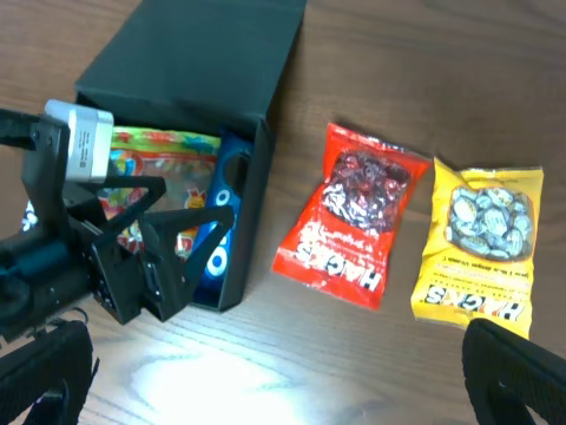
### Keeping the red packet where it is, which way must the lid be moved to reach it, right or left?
Right.

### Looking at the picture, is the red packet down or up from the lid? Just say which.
Down.

